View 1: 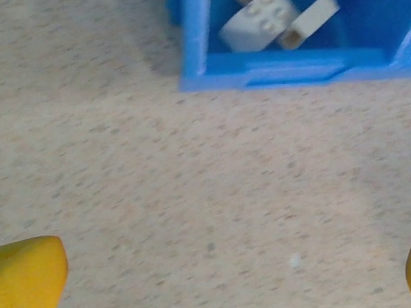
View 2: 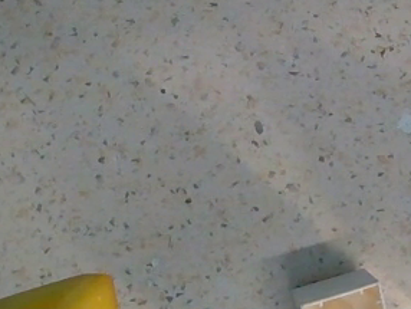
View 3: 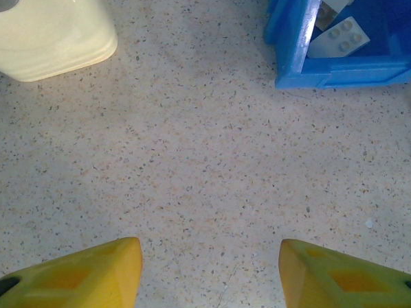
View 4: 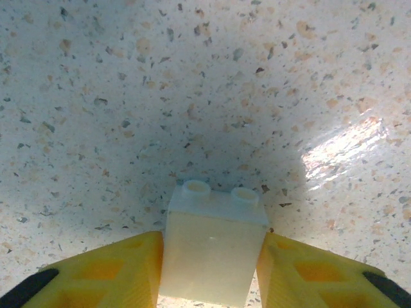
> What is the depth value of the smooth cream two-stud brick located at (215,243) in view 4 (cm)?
8.1 cm
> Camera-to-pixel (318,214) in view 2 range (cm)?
23.3 cm
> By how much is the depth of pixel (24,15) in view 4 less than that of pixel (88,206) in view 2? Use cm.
15.7 cm
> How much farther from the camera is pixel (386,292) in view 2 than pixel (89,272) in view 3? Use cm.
16.7 cm
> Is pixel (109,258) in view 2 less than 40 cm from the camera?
yes
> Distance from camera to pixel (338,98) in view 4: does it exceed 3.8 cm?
yes
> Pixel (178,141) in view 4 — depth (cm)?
8.5 cm
